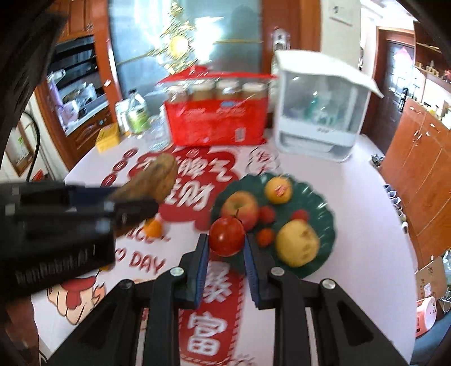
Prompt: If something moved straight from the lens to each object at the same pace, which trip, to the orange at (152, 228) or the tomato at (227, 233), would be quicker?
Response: The tomato

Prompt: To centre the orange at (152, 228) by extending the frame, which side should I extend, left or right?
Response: Left

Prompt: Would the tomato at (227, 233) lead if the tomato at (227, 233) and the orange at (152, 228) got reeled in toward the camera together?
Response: Yes

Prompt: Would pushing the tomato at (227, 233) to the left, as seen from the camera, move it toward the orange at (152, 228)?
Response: Yes

